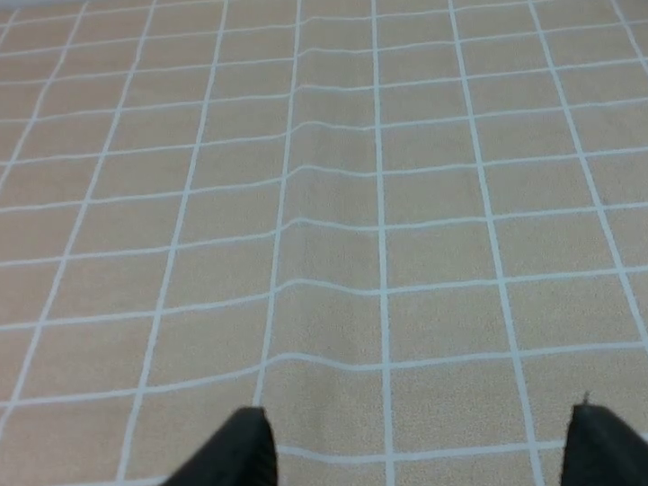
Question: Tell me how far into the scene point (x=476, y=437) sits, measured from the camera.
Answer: About 26.5 cm from the camera.

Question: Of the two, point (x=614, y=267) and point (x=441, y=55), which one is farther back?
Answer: It would be point (x=441, y=55).

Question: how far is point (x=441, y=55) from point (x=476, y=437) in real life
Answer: Estimated: 25.2 cm.

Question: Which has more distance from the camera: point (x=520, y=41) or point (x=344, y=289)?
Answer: Point (x=520, y=41), by depth.

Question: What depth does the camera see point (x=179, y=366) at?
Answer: About 30.9 cm.

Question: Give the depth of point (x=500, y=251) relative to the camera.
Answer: The camera is 32.8 cm from point (x=500, y=251).

